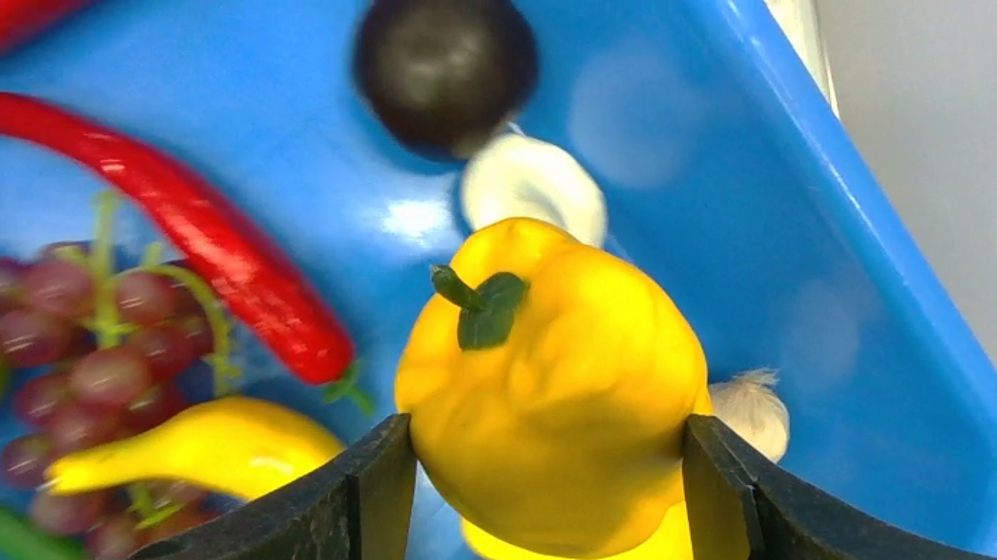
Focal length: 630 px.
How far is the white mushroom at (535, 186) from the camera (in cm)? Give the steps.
Real size ≈ 5.6 cm
Edge pixels: (463, 176), (603, 197)
Size in pixels = sqrt((603 - 463)^2 + (197 - 176)^2) = 142 px
Depth = focal length * real size / size in pixels = 630 * 5.6 / 142 = 24.8 cm
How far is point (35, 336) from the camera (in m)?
0.19
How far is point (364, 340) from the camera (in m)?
0.25
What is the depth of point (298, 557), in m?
0.08
